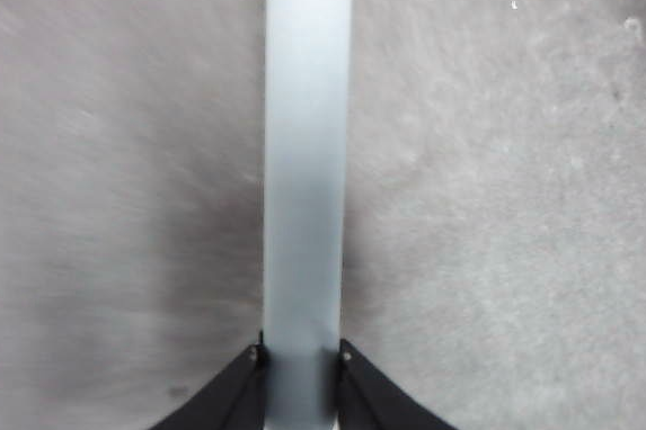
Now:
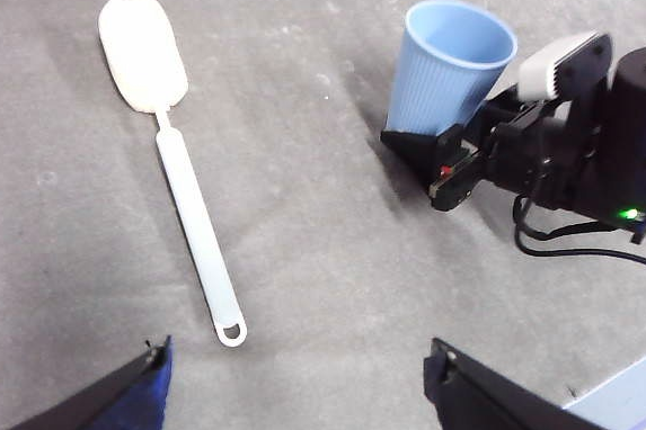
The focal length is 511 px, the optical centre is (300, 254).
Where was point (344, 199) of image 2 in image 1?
[522, 178]
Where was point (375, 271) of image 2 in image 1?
[560, 307]
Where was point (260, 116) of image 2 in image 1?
[403, 32]
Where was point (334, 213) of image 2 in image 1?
[501, 200]
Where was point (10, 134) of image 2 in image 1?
[40, 50]
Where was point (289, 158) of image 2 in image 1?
[439, 103]
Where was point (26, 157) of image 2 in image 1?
[55, 85]
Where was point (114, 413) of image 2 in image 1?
on the gripper
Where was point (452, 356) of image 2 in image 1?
on the gripper
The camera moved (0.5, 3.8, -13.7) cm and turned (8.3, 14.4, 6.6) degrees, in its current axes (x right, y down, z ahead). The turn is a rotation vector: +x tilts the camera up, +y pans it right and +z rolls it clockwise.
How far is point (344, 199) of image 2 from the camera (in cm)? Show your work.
Same point in image 1: (522, 178)
Lens distortion: small
Without the rotation = (522, 178) rotated by (-8.3, -14.4, -6.6) degrees = (375, 240)
Disparity in y = 240 − 199 = 41 px
Pixels from centre = 240 − 254 = -14 px
Depth = (focal length × move down − pixels from centre × move ahead) ÷ disparity = (511 × 3.8 − (-14) × (-13.7)) ÷ 41 = (1941.8 − 191.8) ÷ 41 = 1750 ÷ 41 = 42.7 cm
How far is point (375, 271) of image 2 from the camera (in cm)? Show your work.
Same point in image 1: (560, 307)
Lens distortion: small
Without the rotation = (560, 307) rotated by (-8.3, -14.4, -6.6) degrees = (426, 354)
Disparity in y = 354 − 271 = 83 px
Pixels from centre = 354 − 254 = 100 px
Depth = (focal length × move down − pixels from centre × move ahead) ÷ disparity = (511 × 3.8 − 100 × (-13.7)) ÷ 83 = (1941.8 − (-1370)) ÷ 83 = 3311.8 ÷ 83 = 39.9 cm
